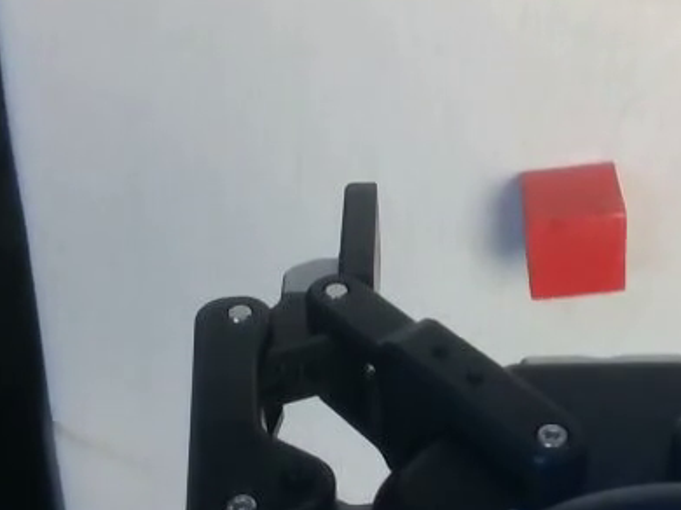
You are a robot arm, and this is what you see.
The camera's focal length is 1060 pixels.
<question>With the gripper opened to 0.1 metres, will the red cube near (x=573, y=205) fit between the fingers?</question>
<answer>Yes.</answer>
